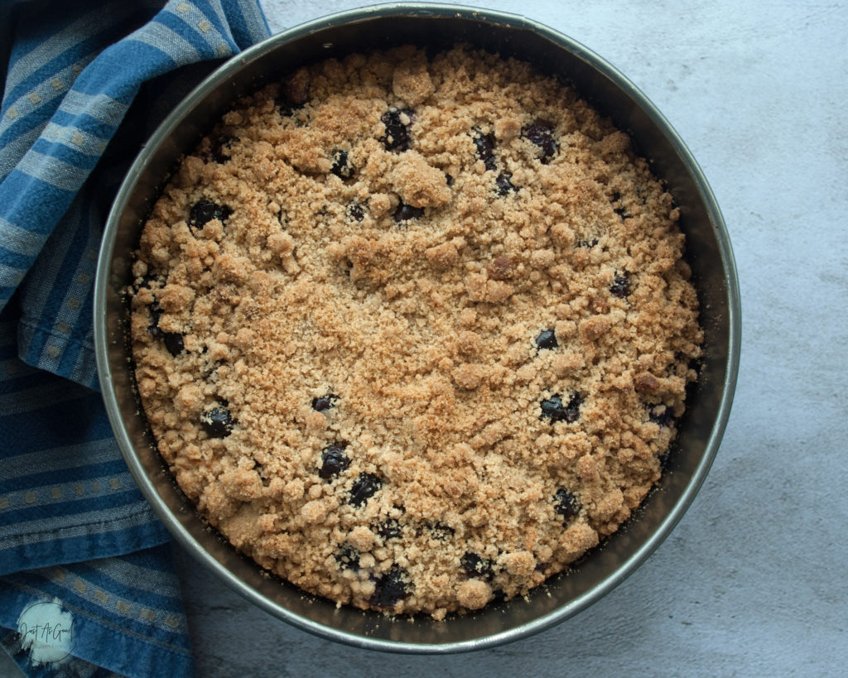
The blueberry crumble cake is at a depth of 16.5 inches.
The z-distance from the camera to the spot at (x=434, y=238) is 16.4 inches.
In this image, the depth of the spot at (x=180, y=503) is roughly 16.3 inches.
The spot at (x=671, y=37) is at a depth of 18.7 inches.
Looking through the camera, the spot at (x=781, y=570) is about 18.7 inches away.
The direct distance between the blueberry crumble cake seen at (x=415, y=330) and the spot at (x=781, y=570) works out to 8.1 inches.
